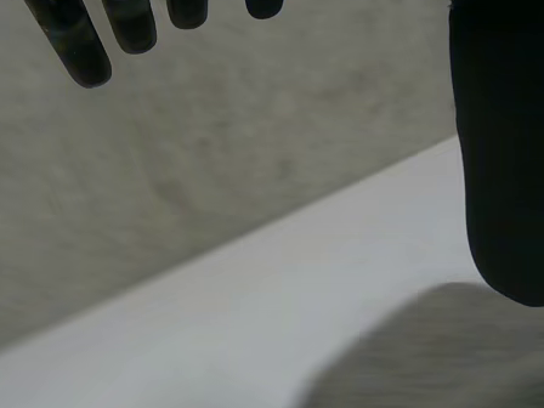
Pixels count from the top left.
**Question:** In this image, is pixel (390, 196) over 40 inches away from the camera? Format: JSON
**Answer:** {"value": false}

**Question:** Distance of pixel (345, 140) from the lens in inches? Format: JSON
**Answer:** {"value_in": 31.4}

**Question:** Tell me if pixel (30, 135) is beyond 10 inches from the camera. Format: JSON
**Answer:** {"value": true}

**Question:** Compute the depth of pixel (368, 335) in camera coordinates. Give it in inches. Format: JSON
**Answer:** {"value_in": 14.6}

**Question:** Who's closer to the camera, pixel (438, 40) or pixel (203, 390)? Format: JSON
**Answer:** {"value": "pixel (203, 390)"}

